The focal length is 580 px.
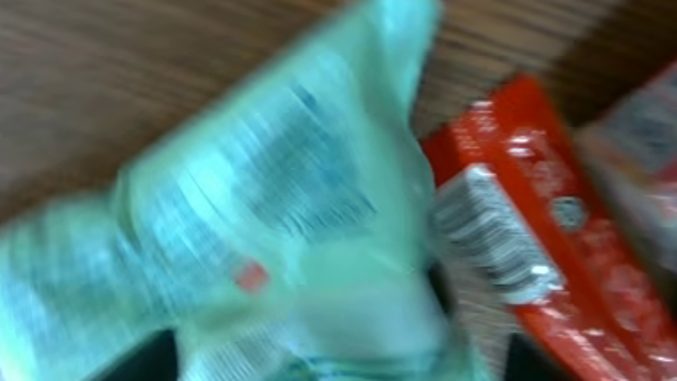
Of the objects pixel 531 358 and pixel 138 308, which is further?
pixel 138 308

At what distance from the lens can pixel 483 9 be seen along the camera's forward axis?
0.111m

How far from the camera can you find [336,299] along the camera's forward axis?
115 mm

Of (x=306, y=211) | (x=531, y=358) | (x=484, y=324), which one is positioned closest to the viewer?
(x=531, y=358)

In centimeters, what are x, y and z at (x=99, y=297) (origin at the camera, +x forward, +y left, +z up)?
(11.6, 4.7, -2.1)

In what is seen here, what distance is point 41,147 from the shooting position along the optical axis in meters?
0.116

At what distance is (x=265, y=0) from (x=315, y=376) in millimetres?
75

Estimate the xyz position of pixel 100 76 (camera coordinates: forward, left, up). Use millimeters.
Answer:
(110, 46, 22)

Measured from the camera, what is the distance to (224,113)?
10.9 cm

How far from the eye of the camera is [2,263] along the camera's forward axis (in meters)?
0.120

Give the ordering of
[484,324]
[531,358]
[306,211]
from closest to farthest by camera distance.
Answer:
[531,358] → [306,211] → [484,324]

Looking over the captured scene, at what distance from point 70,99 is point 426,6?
7.1 centimetres

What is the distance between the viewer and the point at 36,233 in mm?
119

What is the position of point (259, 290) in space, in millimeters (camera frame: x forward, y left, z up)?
(115, 15, -19)

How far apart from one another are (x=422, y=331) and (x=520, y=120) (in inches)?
1.81

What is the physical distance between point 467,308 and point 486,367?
0.75 inches

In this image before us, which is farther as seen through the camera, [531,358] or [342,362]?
[342,362]

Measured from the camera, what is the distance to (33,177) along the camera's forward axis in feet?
0.388

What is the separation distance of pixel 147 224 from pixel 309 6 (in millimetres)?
52

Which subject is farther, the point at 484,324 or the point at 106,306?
the point at 484,324

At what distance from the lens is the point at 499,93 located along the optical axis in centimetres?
11.3

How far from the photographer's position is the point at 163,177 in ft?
0.359
